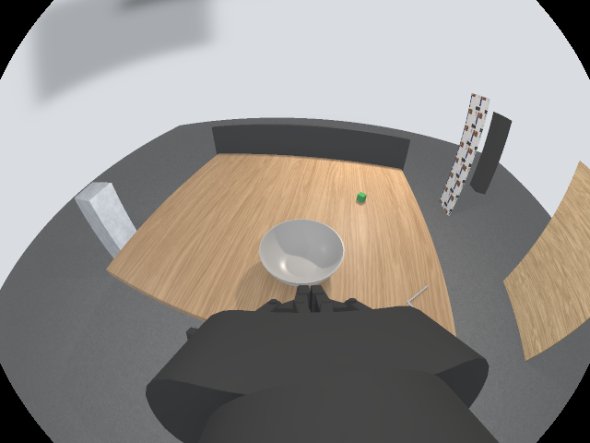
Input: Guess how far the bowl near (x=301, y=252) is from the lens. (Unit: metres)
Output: 0.503 metres
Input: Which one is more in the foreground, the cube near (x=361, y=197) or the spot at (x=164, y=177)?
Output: the cube near (x=361, y=197)
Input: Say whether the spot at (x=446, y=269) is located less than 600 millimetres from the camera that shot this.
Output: no
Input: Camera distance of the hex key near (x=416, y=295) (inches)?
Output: 15.3 inches
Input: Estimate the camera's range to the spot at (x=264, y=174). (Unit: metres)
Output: 0.823 metres
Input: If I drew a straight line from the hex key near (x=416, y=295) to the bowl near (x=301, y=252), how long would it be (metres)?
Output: 0.300 metres
